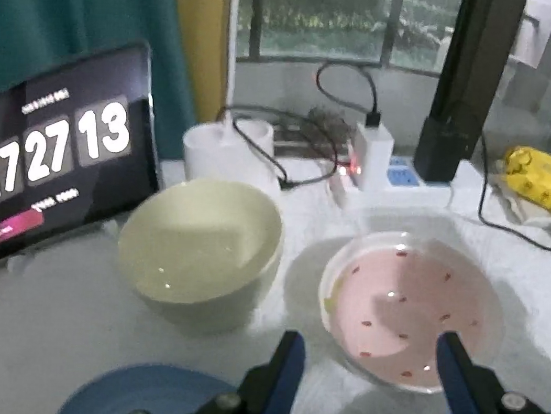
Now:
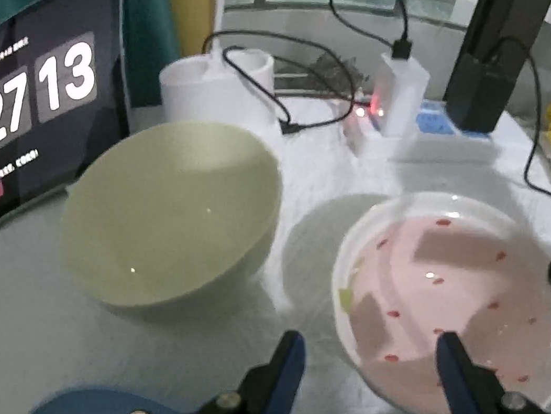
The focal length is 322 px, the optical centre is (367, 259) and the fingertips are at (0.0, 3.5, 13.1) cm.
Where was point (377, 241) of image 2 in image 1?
[353, 268]
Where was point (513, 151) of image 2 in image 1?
[470, 195]
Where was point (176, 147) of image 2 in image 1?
[202, 200]
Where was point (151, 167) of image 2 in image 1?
[182, 214]
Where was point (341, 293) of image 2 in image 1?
[326, 304]
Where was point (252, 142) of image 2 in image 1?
[260, 198]
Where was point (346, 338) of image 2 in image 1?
[331, 339]
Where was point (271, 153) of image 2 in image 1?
[274, 205]
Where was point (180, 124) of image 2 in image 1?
[202, 181]
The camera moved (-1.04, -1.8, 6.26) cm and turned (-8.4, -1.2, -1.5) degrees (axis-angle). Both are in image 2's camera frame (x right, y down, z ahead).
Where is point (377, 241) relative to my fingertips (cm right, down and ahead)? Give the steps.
In image 1: (353, 268)
Lens distortion: small
With the camera's turn undone = (353, 268) rotated by (8.4, 1.2, 1.5) degrees = (360, 220)
Disparity in y = 220 − 241 = -21 px
Pixels from centre = 220 − 259 = -39 px
Depth = (focal length × move down − pixels from centre × move ahead) / disparity = (322 × (-1.8) − (-39) × 6.26) / (-21) = (-579.6 − (-244.14)) / (-21) = -335.46 / (-21) = 16.0 cm
Right of the camera = (x − centre x) × depth / focal length = (377 − 367) × 16.0 / 322 = 0.5 cm
Down from the camera = (y − centre y) × depth / focal length = (241 − 259) × 16.0 / 322 = -0.9 cm
Offset = (right, down, depth) − fingertips = (0.5, -0.9, 16.0) − (0.0, 3.5, 13.1) = (0.5, -4.4, 2.9) cm
Would closing now pinch that exact spot? no
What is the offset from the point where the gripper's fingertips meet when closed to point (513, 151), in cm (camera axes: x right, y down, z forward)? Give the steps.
In image 1: (470, 195)
Lens distortion: too large to triangulate
Estimated depth ≈ 28.4 cm
Right of the camera ≈ 14.6 cm
Down from the camera ≈ -10.7 cm
Offset = (right, down, depth) − fingertips = (14.6, -10.7, 28.4) − (0.0, 3.5, 13.1) = (14.6, -14.2, 15.3) cm
Would closing now pinch that exact spot? no
